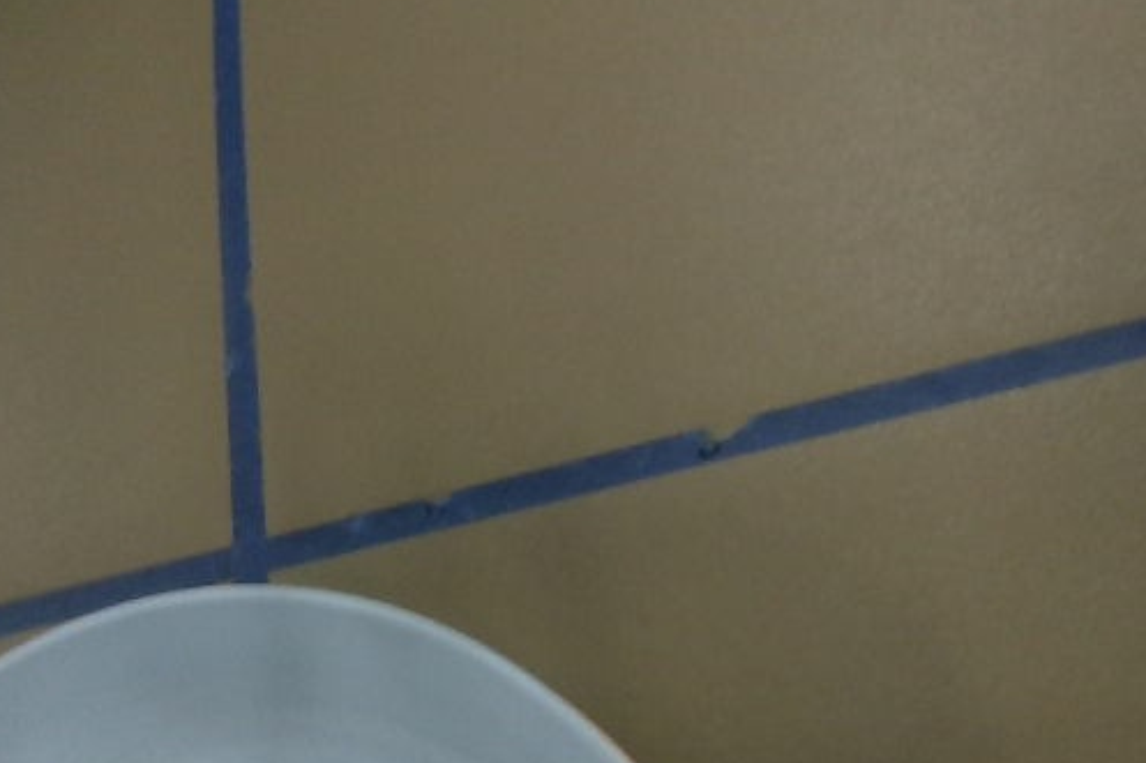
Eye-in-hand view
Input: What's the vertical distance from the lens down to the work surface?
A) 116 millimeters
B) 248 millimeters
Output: B
